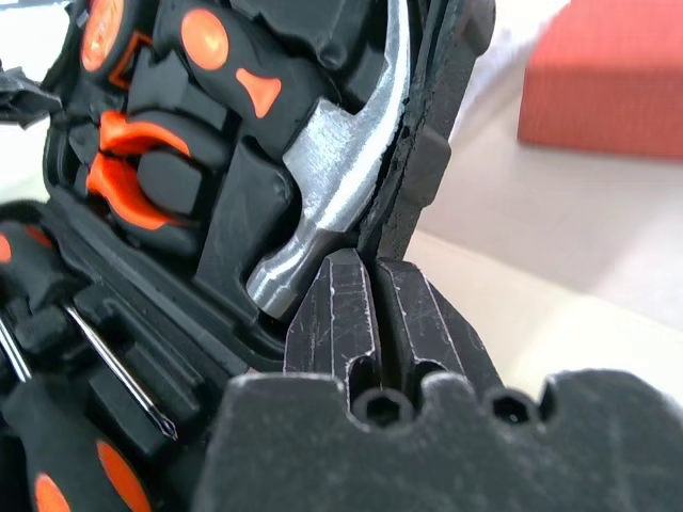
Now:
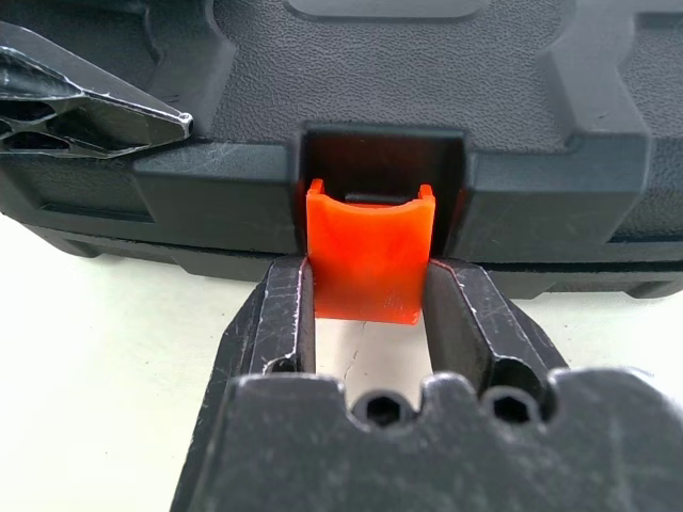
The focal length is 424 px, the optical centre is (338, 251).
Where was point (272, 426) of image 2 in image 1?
on the gripper
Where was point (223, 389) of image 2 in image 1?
on the gripper
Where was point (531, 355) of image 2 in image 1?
on the gripper
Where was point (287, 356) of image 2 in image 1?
on the gripper
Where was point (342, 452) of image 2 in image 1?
on the gripper
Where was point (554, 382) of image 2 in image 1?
on the gripper
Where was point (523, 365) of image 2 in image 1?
on the gripper
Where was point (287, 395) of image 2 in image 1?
on the gripper
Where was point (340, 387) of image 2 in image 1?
on the gripper
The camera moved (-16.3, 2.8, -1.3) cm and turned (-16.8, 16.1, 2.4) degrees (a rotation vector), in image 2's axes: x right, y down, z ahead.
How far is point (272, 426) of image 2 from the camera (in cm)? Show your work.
Same point in image 1: it moves with the camera, so can't triangulate
Depth by eye ≈ 4.9 cm
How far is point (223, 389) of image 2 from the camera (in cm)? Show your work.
Same point in image 1: it moves with the camera, so can't triangulate
Depth by eye ≈ 6.1 cm
